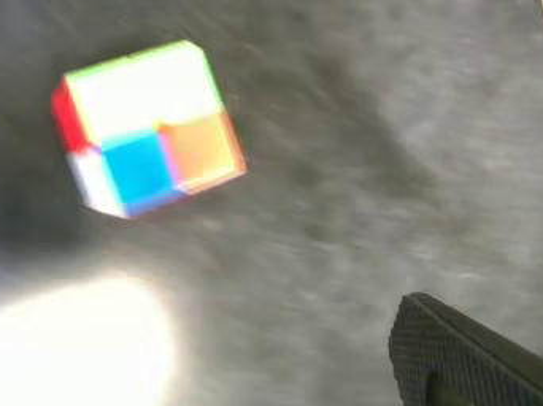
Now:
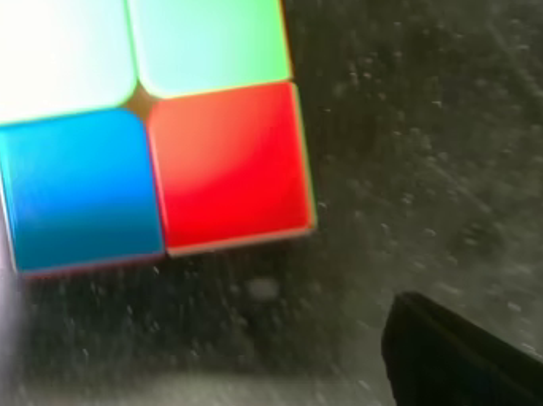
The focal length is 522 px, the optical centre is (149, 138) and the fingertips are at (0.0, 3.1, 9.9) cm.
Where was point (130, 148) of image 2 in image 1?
[160, 150]
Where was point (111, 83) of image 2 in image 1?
[149, 123]
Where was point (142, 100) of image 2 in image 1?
[164, 129]
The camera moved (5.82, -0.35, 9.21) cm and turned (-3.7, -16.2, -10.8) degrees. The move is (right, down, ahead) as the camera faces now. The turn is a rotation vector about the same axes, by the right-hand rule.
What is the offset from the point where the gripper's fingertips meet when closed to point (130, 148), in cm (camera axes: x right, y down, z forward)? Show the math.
Same point in image 1: (160, 150)
Lens distortion: small
Without the rotation = (160, 150) rotated by (3.7, 16.2, 10.8) degrees = (312, 132)
Disparity in x = 312 - 130 = 182 px
Pixels from centre = 312 - 149 = 163 px
Depth = (focal length · move right - pixels from centre · move ahead) / disparity = (522 · 5.82 - 163 · 9.21) / 182 = (3038.04 - 1501.23) / 182 = 1536.81 / 182 = 8.4 cm
Right of the camera = (x - centre x) · depth / focal length = (130 - 149) · 8.4 / 522 = -0.3 cm
Down from the camera = (y - centre y) · depth / focal length = (148 - 138) · 8.4 / 522 = 0.2 cm
Offset = (right, down, depth) - fingertips = (-0.3, 0.2, 8.4) - (0.0, 3.1, 9.9) = (-0.3, -2.9, -1.5) cm
Is that point where the fingertips would close? no
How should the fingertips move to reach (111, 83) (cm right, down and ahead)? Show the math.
Same point in image 1: (149, 123)
Lens distortion: small
Without the rotation = (149, 123) rotated by (3.7, 16.2, 10.8) degrees = (306, 102)
Disparity in x = 306 - 111 = 195 px
Pixels from centre = 306 - 149 = 157 px
Depth = (focal length · move right - pixels from centre · move ahead) / disparity = (522 · 5.82 - 157 · 9.21) / 195 = (3038.04 - 1445.97) / 195 = 1592.07 / 195 = 8.2 cm
Right of the camera = (x - centre x) · depth / focal length = (111 - 149) · 8.2 / 522 = -0.6 cm
Down from the camera = (y - centre y) · depth / focal length = (83 - 138) · 8.2 / 522 = -0.9 cm
Offset = (right, down, depth) - fingertips = (-0.6, -0.9, 8.2) - (0.0, 3.1, 9.9) = (-0.6, -4.0, -1.7) cm
Is that point where the fingertips would close? no
